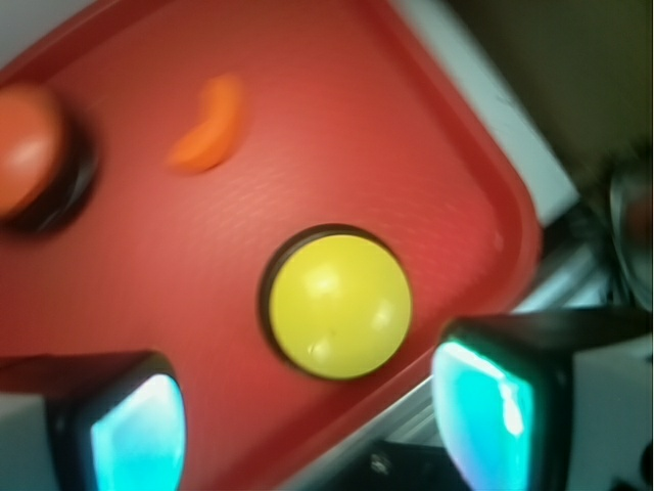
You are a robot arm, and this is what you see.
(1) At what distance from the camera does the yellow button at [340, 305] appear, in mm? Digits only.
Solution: 165
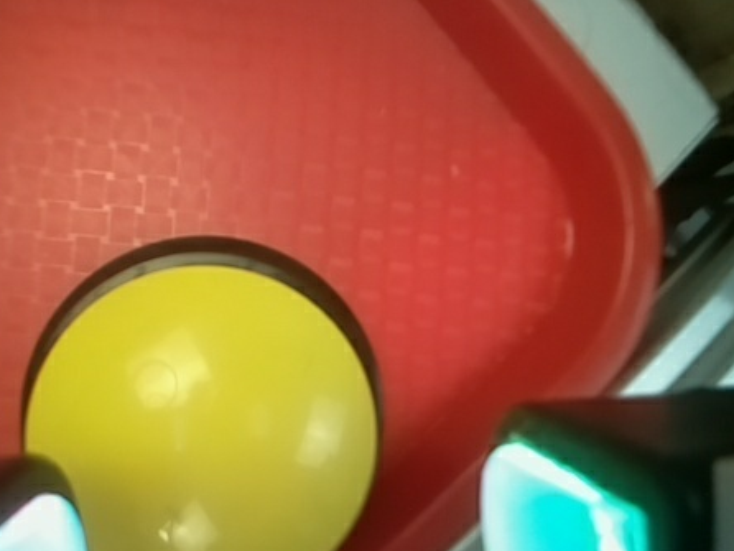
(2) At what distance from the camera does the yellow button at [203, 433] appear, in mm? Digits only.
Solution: 101
